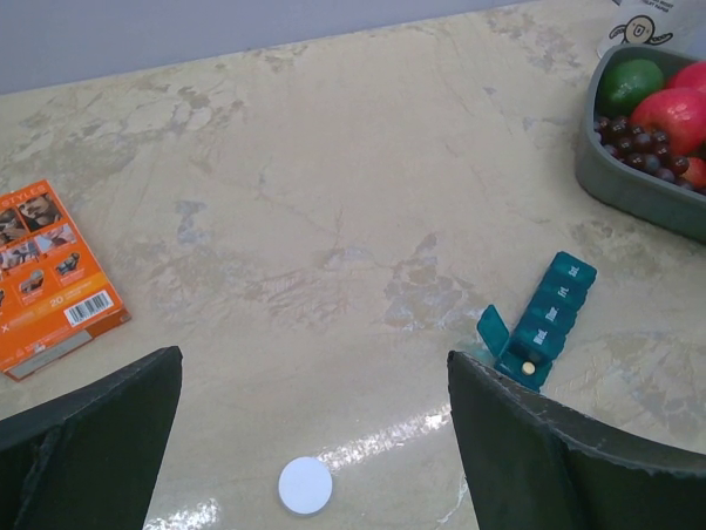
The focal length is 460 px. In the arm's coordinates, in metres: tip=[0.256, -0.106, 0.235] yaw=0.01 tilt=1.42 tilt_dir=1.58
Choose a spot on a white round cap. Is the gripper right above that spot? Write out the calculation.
White round cap: pixel (305, 483)
Spot straight below the gripper: (313, 481)
Error right in the picture ≈ -0.005 m
Error up in the picture ≈ -0.002 m
Picture right, in the arm's axes = (cos(yaw), sin(yaw)) = (cos(0.01), sin(0.01)) = (1.000, 0.010)
Picture up, in the arm's axes = (-sin(yaw), cos(yaw)) = (-0.010, 1.000)
Move = error right × picture right + error up × picture up = -0.005 × (1.000, 0.010) + (-0.002) × (-0.010, 1.000) = (-0.005, -0.002) m
Goal = tip + move = (0.256, -0.106) + (-0.005, -0.002) = (0.251, -0.108) m
Distance to move = √((-0.005)² + (-0.002)²) = 0.005 m
Lined up (within 0.02 m)? 0.005 < 0.02, so yes
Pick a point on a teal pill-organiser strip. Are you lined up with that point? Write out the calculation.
Teal pill-organiser strip: pixel (548, 319)
Spot straight below the gripper: (313, 481)
Error right in the picture ≈ 0.200 m
Error up in the picture ≈ 0.130 m
Picture right, in the arm's axes = (cos(yaw), sin(yaw)) = (cos(0.01), sin(0.01)) = (1.000, 0.010)
Picture up, in the arm's axes = (-sin(yaw), cos(yaw)) = (-0.010, 1.000)
Move = error right × picture right + error up × picture up = 0.200 × (1.000, 0.010) + 0.130 × (-0.010, 1.000) = (0.199, 0.132) m
Goal = tip + move = (0.256, -0.106) + (0.199, 0.132) = (0.455, 0.026) m
Distance to move = √(0.199² + 0.132²) = 0.239 m
Lined up (within 0.02 m)? 0.239 ≥ 0.02, so no
